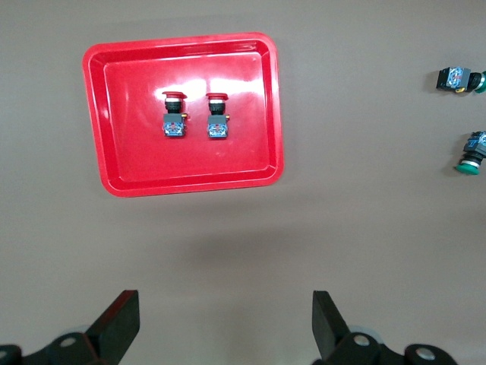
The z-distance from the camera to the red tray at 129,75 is 52.6cm.
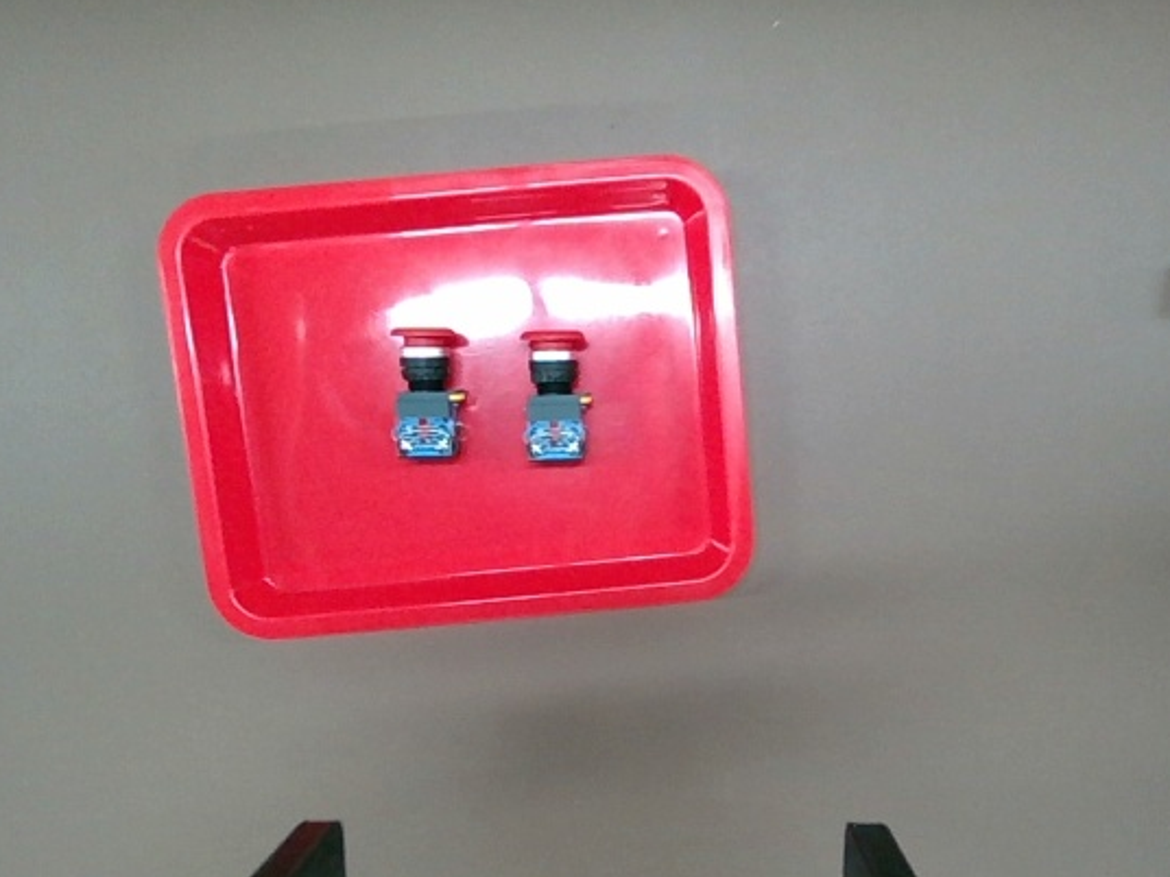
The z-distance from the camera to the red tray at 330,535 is 53.4cm.
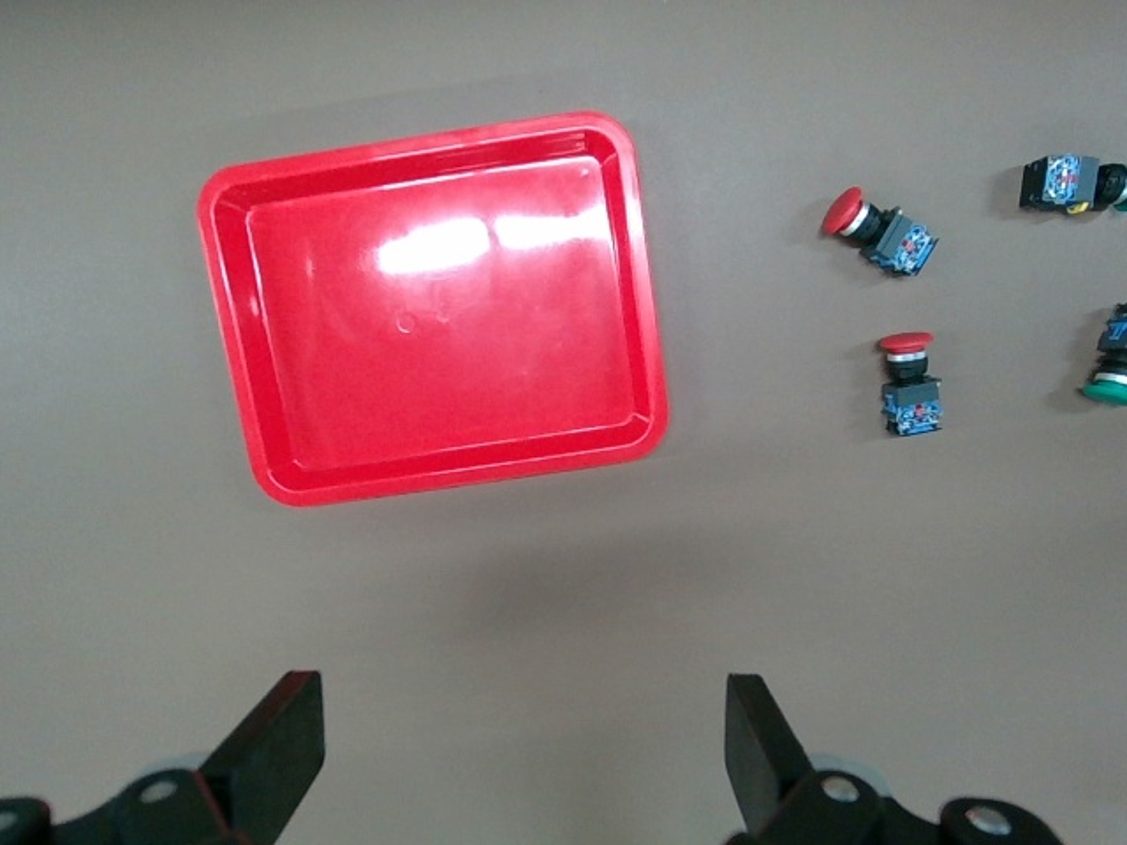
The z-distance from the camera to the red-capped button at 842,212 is 51.2cm.
